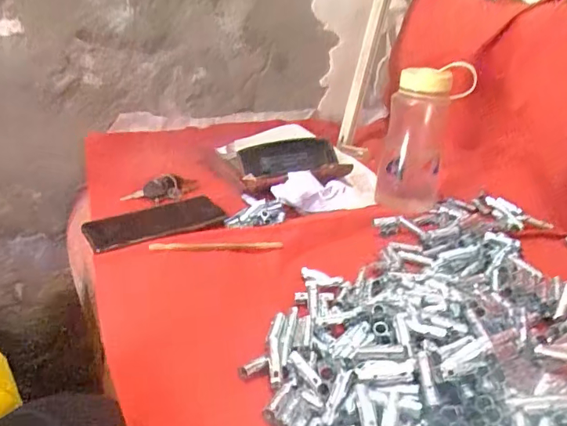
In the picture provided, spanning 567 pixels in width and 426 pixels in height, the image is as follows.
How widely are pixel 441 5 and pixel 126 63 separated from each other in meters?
0.61

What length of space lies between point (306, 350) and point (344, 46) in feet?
2.16

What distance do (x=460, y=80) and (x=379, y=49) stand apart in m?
0.32

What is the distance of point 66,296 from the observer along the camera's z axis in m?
0.84

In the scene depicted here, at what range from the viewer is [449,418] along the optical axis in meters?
0.31

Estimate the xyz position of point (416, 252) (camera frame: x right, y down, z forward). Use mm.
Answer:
(157, 47, 566)

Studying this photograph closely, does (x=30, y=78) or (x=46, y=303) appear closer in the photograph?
(x=30, y=78)

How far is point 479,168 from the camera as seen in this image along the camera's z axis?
77.0cm

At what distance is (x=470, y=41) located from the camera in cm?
101.0

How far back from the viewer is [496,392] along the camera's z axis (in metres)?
0.31

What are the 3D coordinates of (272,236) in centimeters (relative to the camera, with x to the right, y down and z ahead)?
(-1.2, 2.6, 54.7)

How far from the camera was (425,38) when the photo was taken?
3.230ft

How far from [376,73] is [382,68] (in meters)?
0.02

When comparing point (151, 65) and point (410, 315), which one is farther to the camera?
point (151, 65)

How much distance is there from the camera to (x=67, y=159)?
2.559ft

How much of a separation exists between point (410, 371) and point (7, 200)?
2.234 feet

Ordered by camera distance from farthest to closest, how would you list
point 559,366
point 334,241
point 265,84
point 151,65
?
point 265,84, point 151,65, point 334,241, point 559,366

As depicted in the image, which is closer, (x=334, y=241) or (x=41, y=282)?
(x=334, y=241)

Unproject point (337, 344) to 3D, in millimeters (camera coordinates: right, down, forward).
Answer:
(46, 112, 407)

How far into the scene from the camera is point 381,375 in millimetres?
347

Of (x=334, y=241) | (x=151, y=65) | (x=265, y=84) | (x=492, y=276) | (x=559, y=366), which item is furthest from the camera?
(x=265, y=84)

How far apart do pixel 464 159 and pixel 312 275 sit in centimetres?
43.0

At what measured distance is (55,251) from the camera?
0.81 metres
